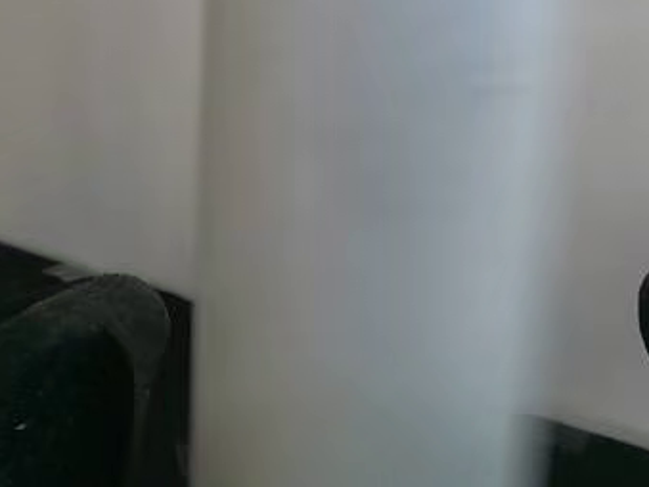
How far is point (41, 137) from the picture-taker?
2.600 ft

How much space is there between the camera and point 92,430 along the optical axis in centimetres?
7.9

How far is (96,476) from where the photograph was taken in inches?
3.11

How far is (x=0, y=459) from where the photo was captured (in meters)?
0.066

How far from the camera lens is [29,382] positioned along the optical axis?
0.238 ft
